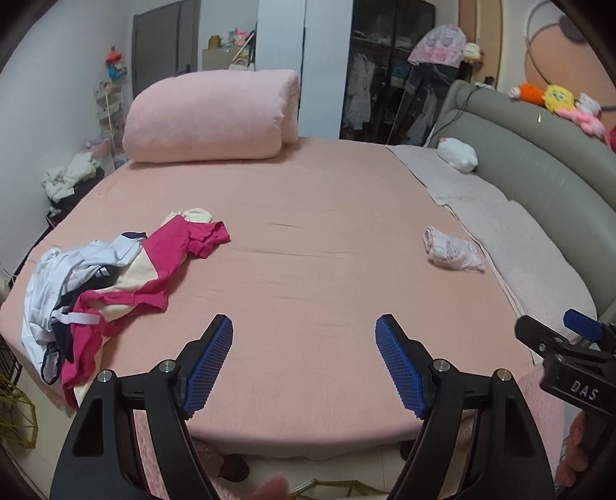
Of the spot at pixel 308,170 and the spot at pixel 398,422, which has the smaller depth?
the spot at pixel 398,422
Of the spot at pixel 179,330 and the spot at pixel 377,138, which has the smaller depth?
the spot at pixel 179,330
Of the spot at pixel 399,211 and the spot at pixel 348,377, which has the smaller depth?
the spot at pixel 348,377
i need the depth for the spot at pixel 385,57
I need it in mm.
1560 mm
